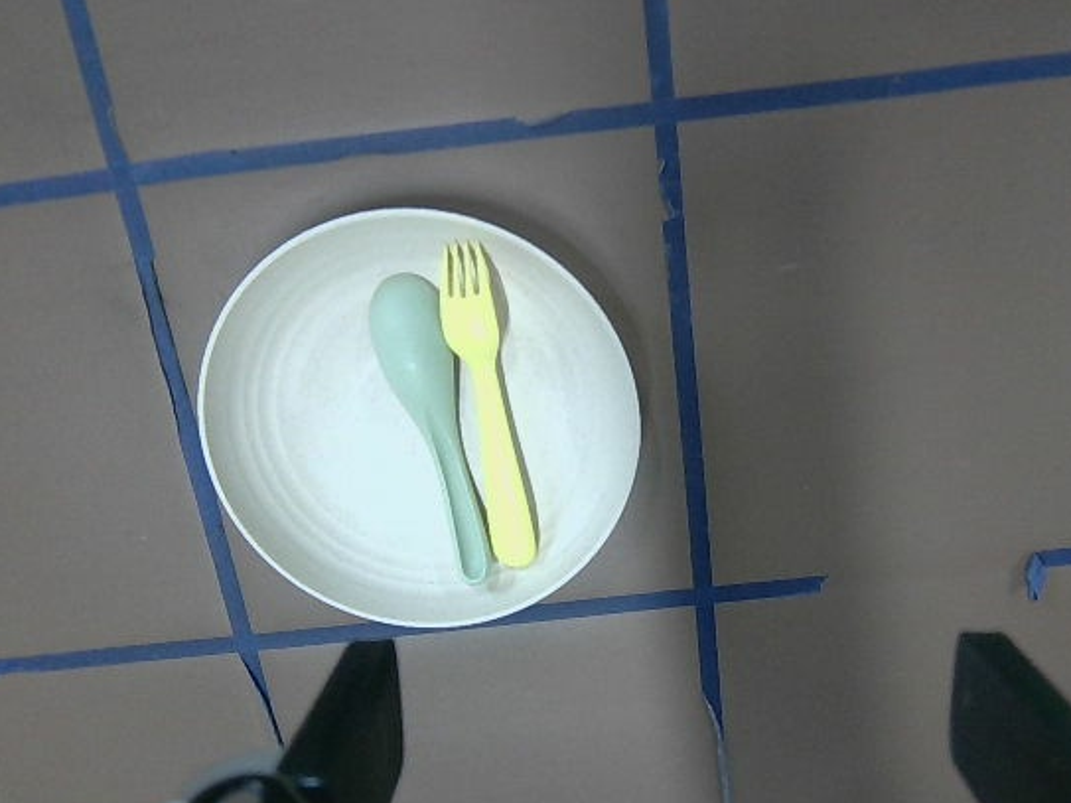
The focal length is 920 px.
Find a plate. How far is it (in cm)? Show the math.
Position in the image: (318, 460)
Endpoints: (200, 418), (638, 418)
Size in the image = 638 - 200 = 438 px
Actual size ≈ 19.8 cm
Distance = focal length × actual size / size in the image = 920 × 19.8 / 438 = 41.6 cm
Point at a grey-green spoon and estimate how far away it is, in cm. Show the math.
Position in the image: (419, 364)
Endpoints: (394, 277), (470, 581)
Size in the image = √((470 - 394)² + (581 - 277)²) = 313 px
Actual size ≈ 15.0 cm
Distance = focal length × actual size / size in the image = 920 × 15.0 / 313 = 44.1 cm
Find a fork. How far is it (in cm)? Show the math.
Position in the image: (466, 302)
Endpoints: (457, 243), (512, 568)
Size in the image = √((512 - 457)² + (568 - 243)²) = 330 px
Actual size ≈ 15.5 cm
Distance = focal length × actual size / size in the image = 920 × 15.5 / 330 = 43.2 cm
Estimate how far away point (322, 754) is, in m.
0.11
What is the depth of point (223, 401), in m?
0.42
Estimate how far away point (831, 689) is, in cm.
49.2
